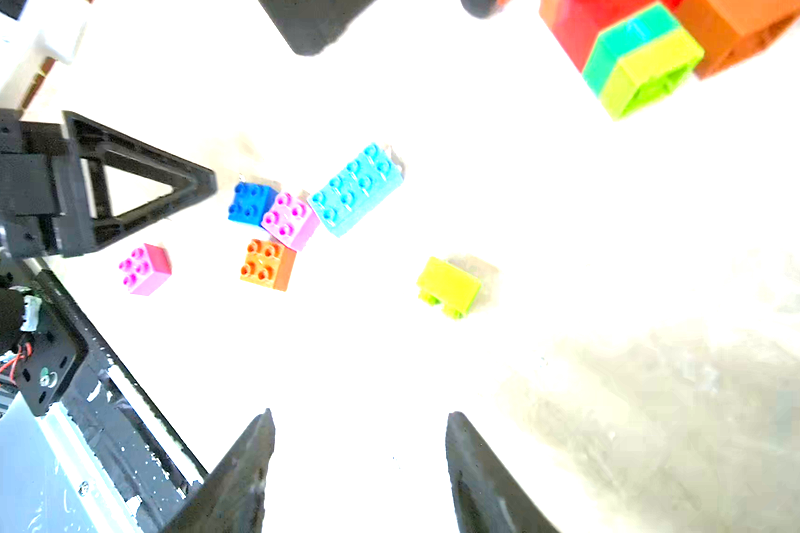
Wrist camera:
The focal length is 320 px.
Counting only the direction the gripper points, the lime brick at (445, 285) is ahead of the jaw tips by 8.8 centimetres.
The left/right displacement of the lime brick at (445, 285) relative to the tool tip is 4.8 centimetres to the right.
